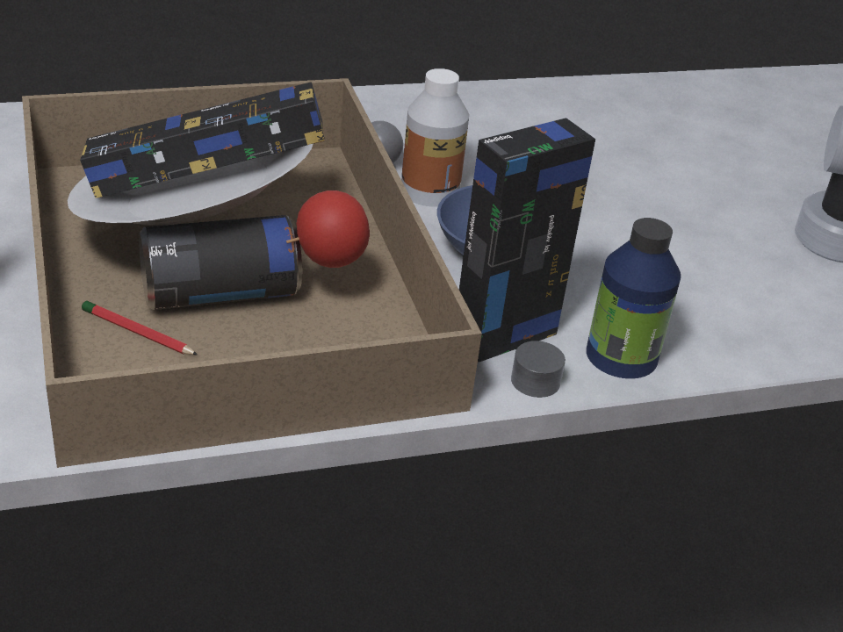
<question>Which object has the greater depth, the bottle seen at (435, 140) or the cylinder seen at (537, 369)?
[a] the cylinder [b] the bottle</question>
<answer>[b] the bottle</answer>
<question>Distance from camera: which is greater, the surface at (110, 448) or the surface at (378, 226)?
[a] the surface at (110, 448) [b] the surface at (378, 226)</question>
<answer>[b] the surface at (378, 226)</answer>
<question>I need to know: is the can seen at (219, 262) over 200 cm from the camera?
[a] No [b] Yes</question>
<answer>[a] No</answer>
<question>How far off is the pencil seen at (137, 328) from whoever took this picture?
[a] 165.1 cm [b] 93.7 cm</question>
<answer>[b] 93.7 cm</answer>
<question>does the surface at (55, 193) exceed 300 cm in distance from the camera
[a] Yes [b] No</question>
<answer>[b] No</answer>
